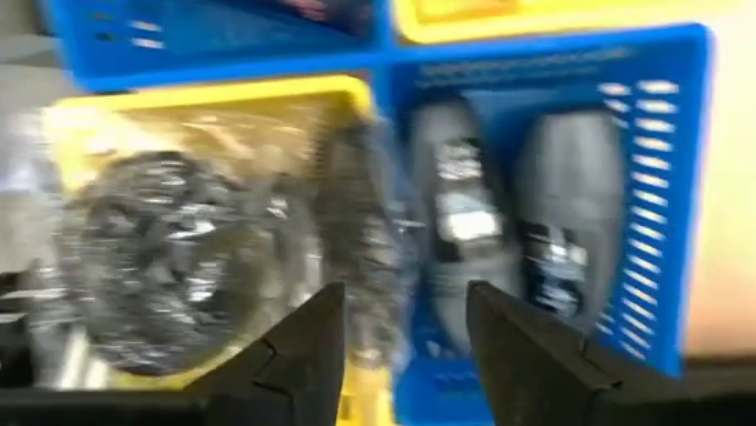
<question>Suppose a sheet of paper hides the photo's right half. Would most of the blue basket seen at (647,192) be hidden?</question>
<answer>yes</answer>
<question>Suppose the picture is rotated 270 degrees clockwise. Is the blue basket seen at (647,192) then in the top or bottom half?</question>
<answer>top</answer>
